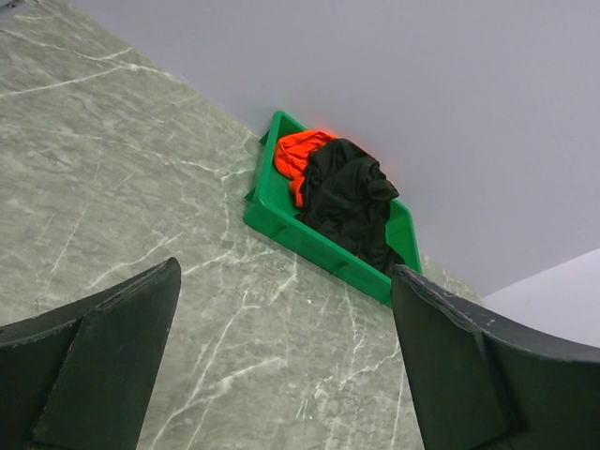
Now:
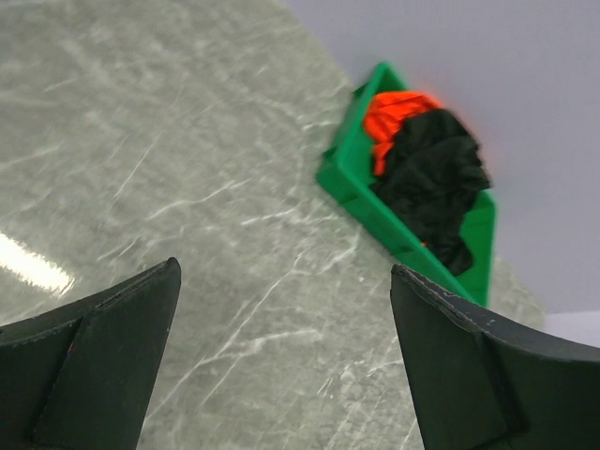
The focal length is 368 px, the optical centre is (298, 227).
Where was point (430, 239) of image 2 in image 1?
[362, 252]
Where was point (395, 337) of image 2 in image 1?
[355, 348]
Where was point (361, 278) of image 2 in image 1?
[309, 301]
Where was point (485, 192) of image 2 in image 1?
[395, 201]
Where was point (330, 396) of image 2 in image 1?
[309, 417]
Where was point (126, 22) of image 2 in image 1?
[32, 115]
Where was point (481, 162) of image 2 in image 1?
[384, 175]
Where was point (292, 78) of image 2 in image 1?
[201, 139]
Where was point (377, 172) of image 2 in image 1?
[298, 203]
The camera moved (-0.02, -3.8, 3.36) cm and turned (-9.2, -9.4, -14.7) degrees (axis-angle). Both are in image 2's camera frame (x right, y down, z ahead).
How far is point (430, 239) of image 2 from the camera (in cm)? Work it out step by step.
In image 1: (362, 252)
Lens distortion: small
Corrected for the turn = (362, 252) rotated by (9.2, 9.4, 14.7) degrees = (425, 217)
Shift in y = 217 - 239 = -22 px
Pixels from centre = 217 - 227 = -10 px
Depth = (focal length * move down - pixels from centre * move ahead) / shift = (368 * (-3.8) - (-10) * 3.36) / (-22) = (-1398.4 - (-33.6)) / (-22) = -1364.8 / (-22) = 62.0 cm
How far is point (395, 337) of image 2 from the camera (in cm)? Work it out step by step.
In image 1: (355, 348)
Lens distortion: small
Corrected for the turn = (355, 348) rotated by (9.2, 9.4, 14.7) degrees = (389, 306)
Shift in y = 306 - 337 = -31 px
Pixels from centre = 306 - 227 = 79 px
Depth = (focal length * move down - pixels from centre * move ahead) / shift = (368 * (-3.8) - 79 * 3.36) / (-31) = (-1398.4 - 265.44) / (-31) = -1663.84 / (-31) = 53.7 cm
